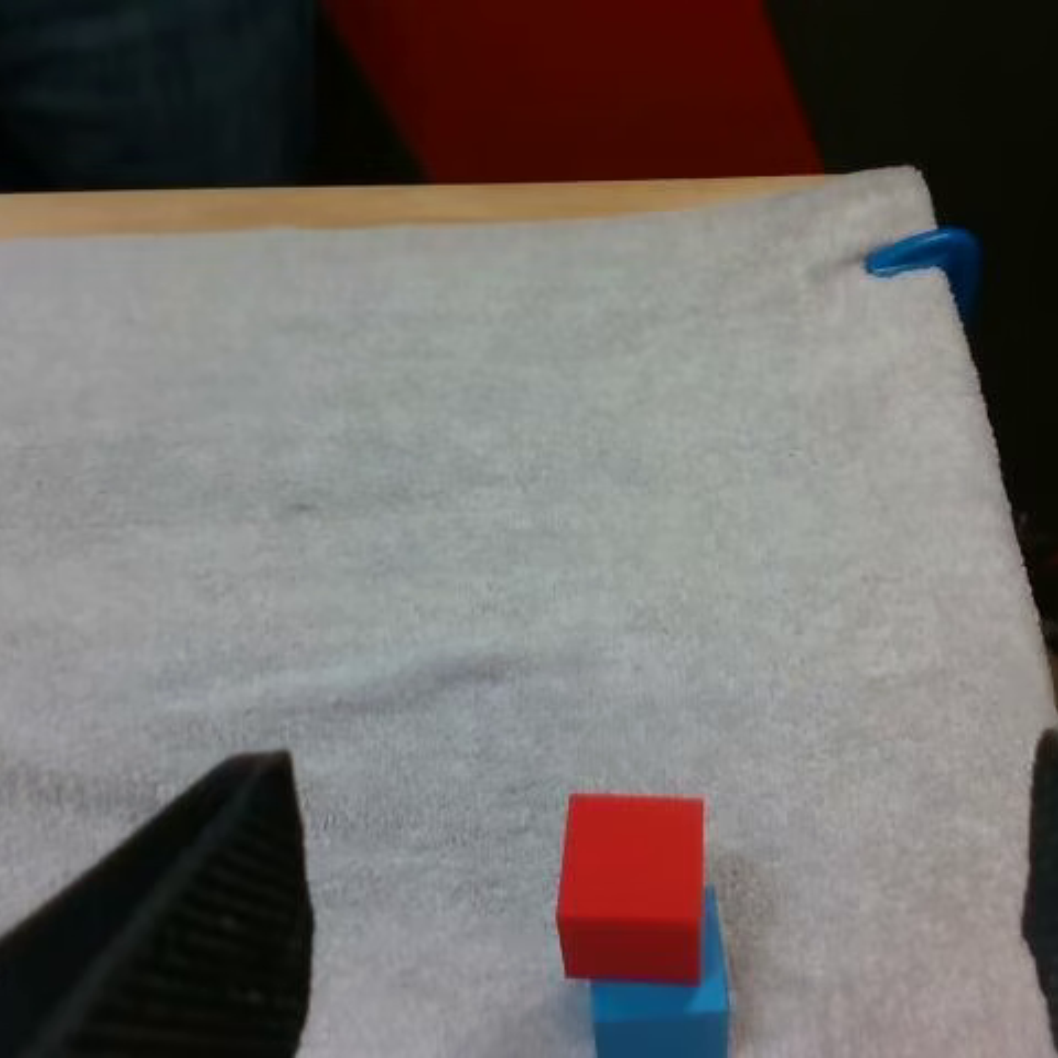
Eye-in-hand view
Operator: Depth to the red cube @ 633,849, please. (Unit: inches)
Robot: 14.1 in
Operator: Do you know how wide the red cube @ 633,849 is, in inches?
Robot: 1.4 in
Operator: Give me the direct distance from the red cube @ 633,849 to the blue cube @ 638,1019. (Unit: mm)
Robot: 48 mm
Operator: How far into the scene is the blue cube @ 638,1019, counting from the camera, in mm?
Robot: 366 mm
